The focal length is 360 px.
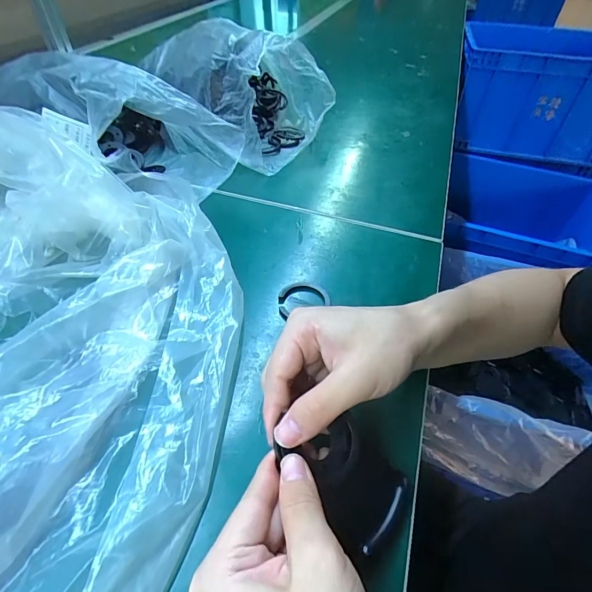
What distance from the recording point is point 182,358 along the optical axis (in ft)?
0.932

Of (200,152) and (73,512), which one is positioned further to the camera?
(200,152)

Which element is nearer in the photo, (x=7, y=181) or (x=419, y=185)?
(x=7, y=181)

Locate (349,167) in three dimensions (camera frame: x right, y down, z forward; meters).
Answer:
(0.080, -0.192, 0.534)

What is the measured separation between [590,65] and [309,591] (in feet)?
4.471

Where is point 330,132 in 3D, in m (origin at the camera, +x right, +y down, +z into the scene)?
(0.058, -0.276, 0.604)

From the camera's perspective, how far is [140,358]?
0.281 metres

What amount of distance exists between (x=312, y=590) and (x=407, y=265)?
0.320m

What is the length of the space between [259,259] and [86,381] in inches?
7.83

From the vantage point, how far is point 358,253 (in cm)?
40.4

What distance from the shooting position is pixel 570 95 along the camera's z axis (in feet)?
3.380

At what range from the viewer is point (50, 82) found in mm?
393

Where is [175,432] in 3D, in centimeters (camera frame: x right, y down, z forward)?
(-8.4, 9.5, 25.0)

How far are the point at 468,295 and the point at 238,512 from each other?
218 millimetres

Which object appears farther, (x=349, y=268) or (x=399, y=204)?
(x=399, y=204)

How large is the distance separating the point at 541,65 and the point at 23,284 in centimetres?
130.4

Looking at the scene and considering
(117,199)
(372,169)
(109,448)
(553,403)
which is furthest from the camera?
(553,403)

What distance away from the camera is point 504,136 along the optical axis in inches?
45.16

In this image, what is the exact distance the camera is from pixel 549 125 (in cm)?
110.2

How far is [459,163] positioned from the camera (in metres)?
1.193

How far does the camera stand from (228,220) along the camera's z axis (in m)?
0.428

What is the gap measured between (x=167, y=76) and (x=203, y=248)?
0.347 metres

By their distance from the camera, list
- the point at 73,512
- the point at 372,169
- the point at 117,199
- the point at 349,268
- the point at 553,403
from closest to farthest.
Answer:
the point at 73,512
the point at 117,199
the point at 349,268
the point at 372,169
the point at 553,403
